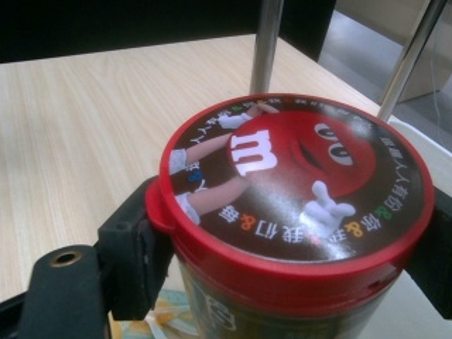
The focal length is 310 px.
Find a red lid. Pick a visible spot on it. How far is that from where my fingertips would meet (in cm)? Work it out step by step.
Where the fingertips would meet: at (277, 192), depth ≈ 11.2 cm
Red lid: at (290, 194), depth ≈ 7.0 cm
Forward = object depth − fingertip depth = 7.0 − 11.2 = -4.2 cm
Right of the fingertips ≈ -0.1 cm
Down from the fingertips ≈ -0.3 cm
Total distance = √(forward² + right² + down²) = √((-4.2)² + (-0.1)² + (-0.3)²) = 4.2 cm
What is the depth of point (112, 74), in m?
0.46
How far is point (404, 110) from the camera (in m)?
1.76
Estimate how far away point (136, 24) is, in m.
0.64
